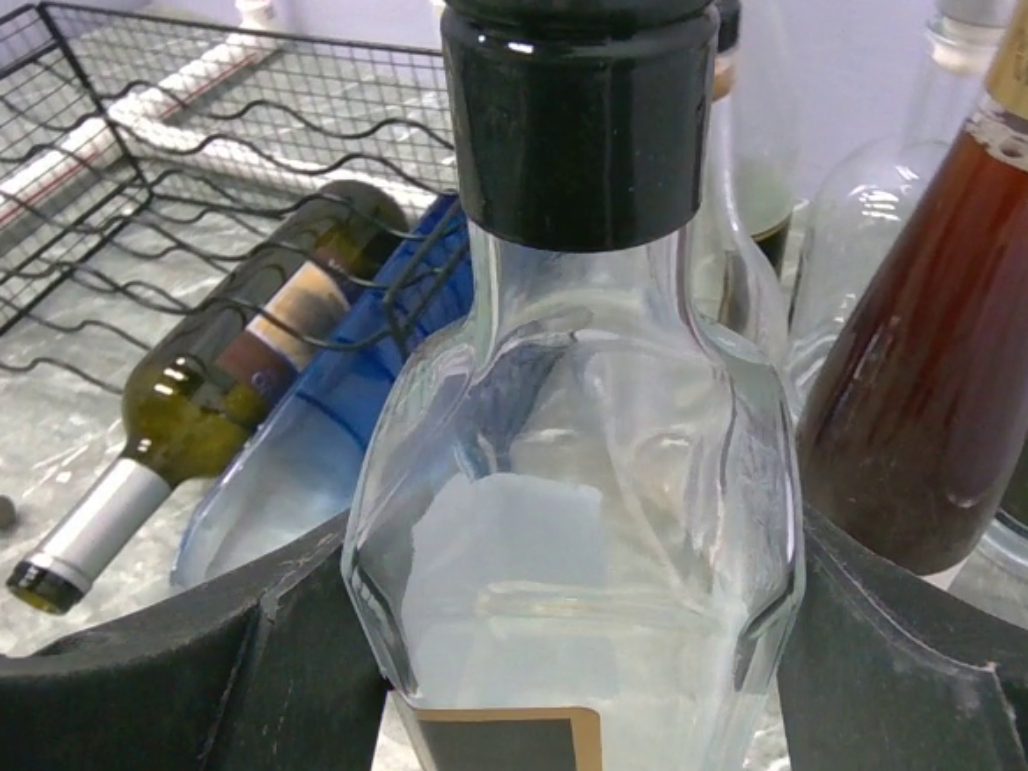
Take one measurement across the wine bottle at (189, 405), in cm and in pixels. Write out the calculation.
Real size ≈ 28.9 cm
Endpoints: (30, 603), (367, 185)
Size in pixels = √((367 − 30)² + (603 − 185)²) = 537 px
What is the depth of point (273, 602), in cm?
8.8
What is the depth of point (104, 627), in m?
0.079
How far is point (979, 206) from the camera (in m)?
0.184
